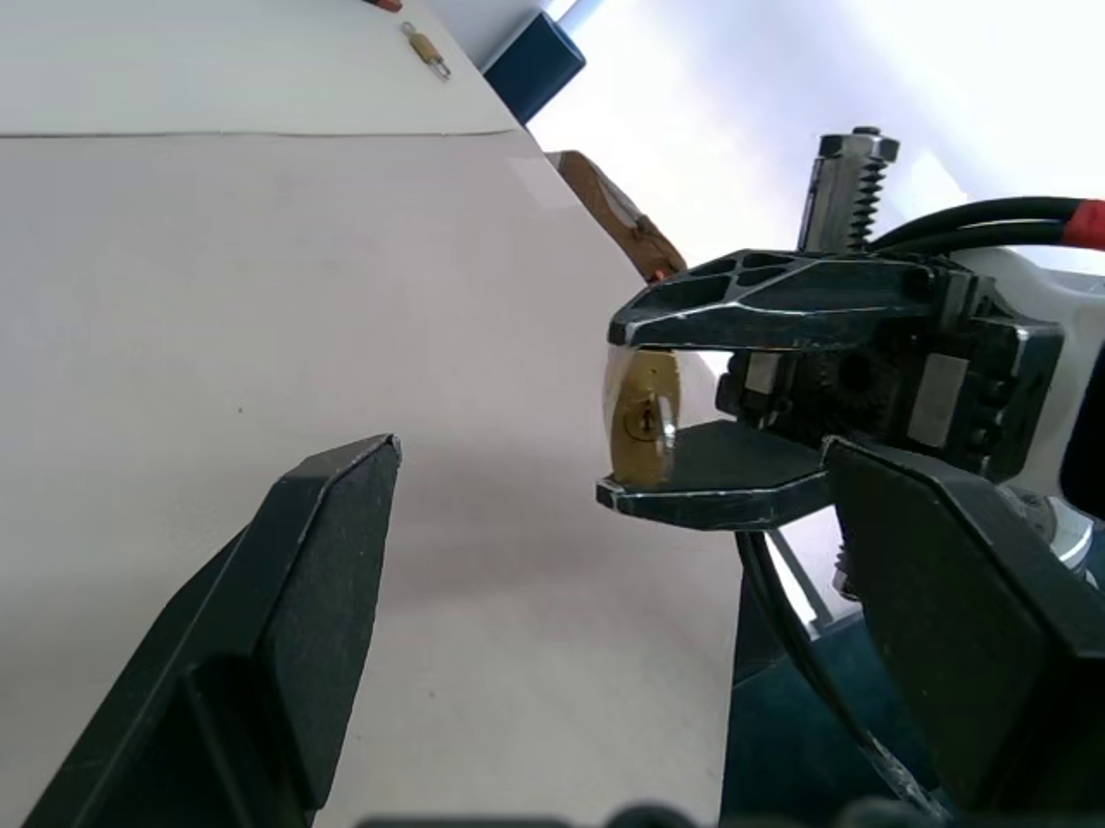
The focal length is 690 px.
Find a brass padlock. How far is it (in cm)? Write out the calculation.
Position in the image: (648, 421)
Opposite edges: (605, 417), (677, 417)
Apparent span = 677 − 605 = 72 px
Physical span ≈ 1.2 cm
Distance from the camera = focal length × physical span / apparent span = 690 × 1.2 / 72 = 11.5 cm
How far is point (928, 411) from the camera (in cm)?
13.8
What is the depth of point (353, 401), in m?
0.282
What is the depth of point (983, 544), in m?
0.068
